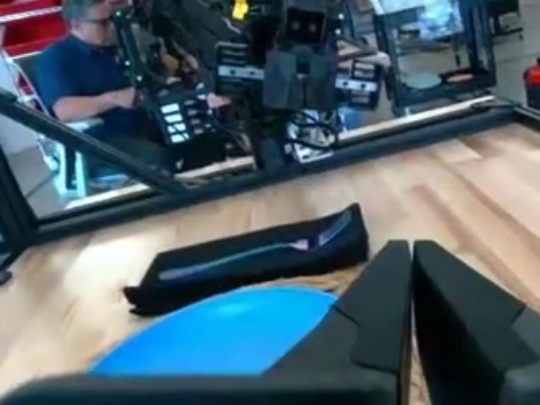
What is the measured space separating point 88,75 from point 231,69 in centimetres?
209.9

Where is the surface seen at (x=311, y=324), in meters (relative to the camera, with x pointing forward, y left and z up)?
(0.379, -0.030, -0.086)

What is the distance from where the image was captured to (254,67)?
1.913 ft

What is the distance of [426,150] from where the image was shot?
0.739m

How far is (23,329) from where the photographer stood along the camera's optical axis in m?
0.566

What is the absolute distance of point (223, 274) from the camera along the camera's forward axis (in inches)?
20.49

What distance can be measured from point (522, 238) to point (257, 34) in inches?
14.30

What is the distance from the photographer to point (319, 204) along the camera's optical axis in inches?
26.10

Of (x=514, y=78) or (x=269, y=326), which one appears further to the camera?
(x=514, y=78)

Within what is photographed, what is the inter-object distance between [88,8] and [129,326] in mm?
2309

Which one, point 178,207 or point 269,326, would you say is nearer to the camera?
point 269,326

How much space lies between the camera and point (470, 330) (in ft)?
0.217

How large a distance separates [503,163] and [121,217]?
0.527m

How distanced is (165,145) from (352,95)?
6.233 ft

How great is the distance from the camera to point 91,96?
2436mm

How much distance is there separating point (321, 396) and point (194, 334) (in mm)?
382

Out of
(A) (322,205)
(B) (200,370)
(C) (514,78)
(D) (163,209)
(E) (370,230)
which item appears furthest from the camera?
(C) (514,78)

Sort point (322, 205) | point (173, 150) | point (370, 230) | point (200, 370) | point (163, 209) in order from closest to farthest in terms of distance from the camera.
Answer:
point (200, 370), point (370, 230), point (322, 205), point (163, 209), point (173, 150)

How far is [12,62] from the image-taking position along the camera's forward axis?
12.360 feet

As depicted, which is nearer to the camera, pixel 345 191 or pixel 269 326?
pixel 269 326

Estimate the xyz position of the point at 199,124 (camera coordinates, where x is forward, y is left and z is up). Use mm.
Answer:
(2355, 295, 338)

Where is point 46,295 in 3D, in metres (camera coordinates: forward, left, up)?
(0.628, 0.239, -0.100)

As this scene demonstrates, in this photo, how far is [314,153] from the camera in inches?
31.13
